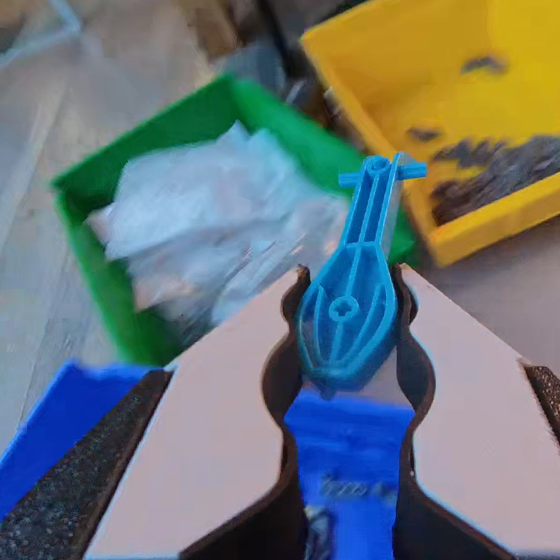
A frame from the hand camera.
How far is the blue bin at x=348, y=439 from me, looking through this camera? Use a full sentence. The scene depth at the blue bin at x=348, y=439 is 25.9 centimetres.
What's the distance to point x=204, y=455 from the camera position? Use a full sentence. Point x=204, y=455 lies at roughly 7.8 centimetres from the camera.
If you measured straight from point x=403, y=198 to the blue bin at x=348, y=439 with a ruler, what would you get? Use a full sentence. The distance from point x=403, y=198 to the blue bin at x=348, y=439 is 19.2 centimetres.
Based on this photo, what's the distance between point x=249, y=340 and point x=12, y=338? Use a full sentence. The straight-line distance between point x=249, y=340 and point x=12, y=338 is 189.6 centimetres.
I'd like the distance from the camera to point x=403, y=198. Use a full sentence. The distance from the camera to point x=403, y=198 is 36.4 centimetres.
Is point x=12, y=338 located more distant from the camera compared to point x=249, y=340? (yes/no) yes
